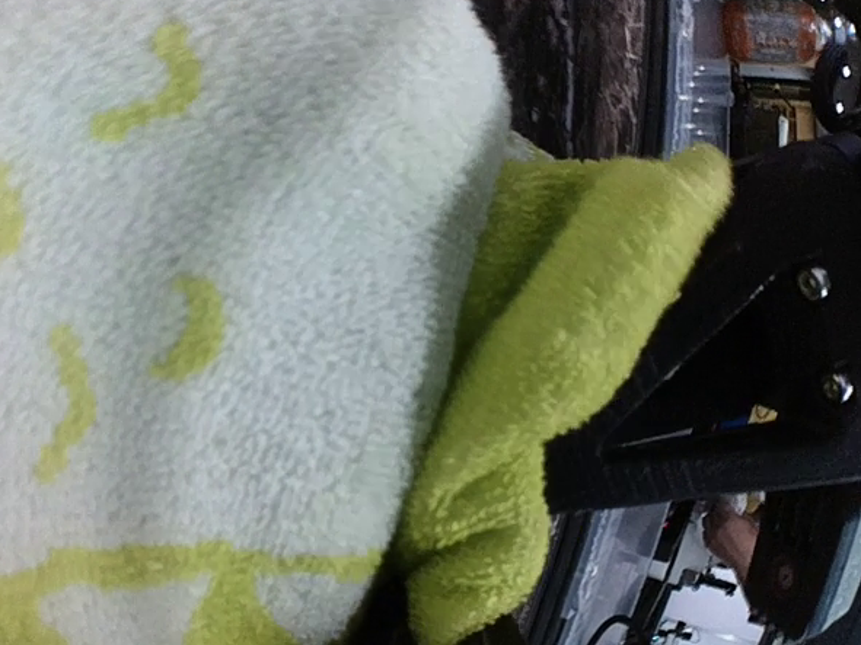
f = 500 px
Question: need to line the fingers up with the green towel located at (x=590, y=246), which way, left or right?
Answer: right

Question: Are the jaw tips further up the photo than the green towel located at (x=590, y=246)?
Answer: no

